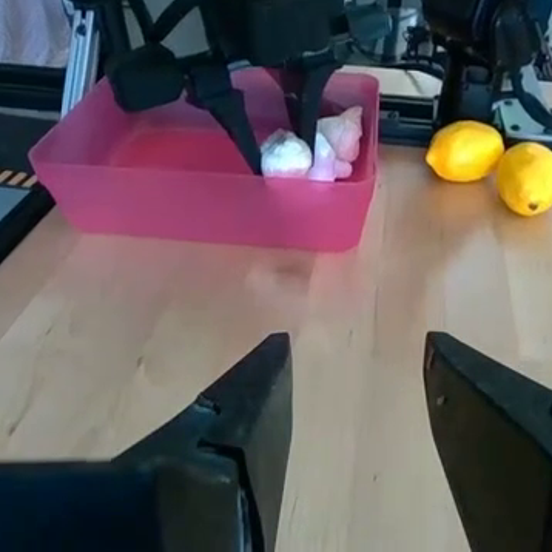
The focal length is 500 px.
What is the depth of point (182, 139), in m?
0.510
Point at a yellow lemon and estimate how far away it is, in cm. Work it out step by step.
Location: (464, 153)
Endpoints: (427, 151), (503, 151)
Span in the image = 503 - 427 = 76 px
True span ≈ 6.5 cm
Depth = focal length × true span / span in the image = 500 × 6.5 / 76 = 42.8 cm
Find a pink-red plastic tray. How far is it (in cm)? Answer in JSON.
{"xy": [145, 175], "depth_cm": 35.0}
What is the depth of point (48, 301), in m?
0.347
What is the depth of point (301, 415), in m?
0.283
